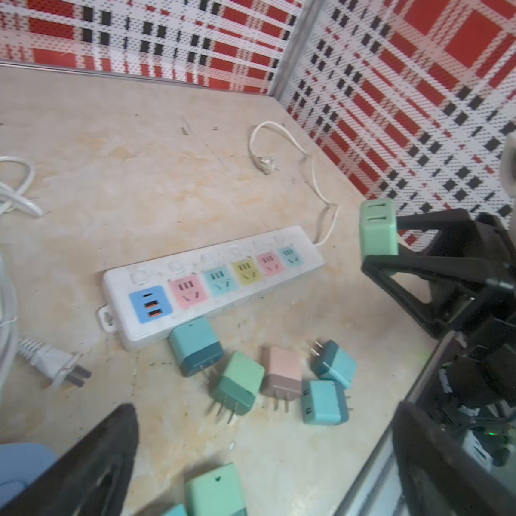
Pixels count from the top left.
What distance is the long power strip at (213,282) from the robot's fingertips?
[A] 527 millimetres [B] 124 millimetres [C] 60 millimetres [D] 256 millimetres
[D] 256 millimetres
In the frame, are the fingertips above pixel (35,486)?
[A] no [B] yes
[B] yes
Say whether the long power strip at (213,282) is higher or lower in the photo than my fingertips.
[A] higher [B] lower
[A] higher
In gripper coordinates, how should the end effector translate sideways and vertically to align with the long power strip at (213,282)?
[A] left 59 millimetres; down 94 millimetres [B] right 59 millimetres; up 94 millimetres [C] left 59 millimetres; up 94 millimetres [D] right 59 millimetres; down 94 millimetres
[A] left 59 millimetres; down 94 millimetres
